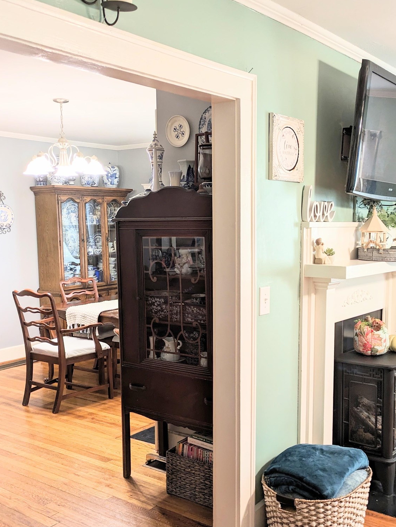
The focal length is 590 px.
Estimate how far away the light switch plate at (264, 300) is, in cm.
273.8
